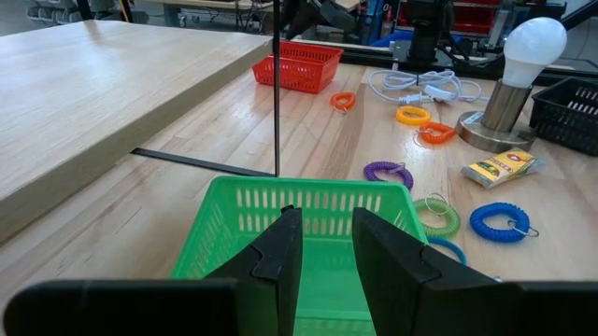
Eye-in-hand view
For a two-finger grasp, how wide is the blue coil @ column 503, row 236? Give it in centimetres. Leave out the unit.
5.5
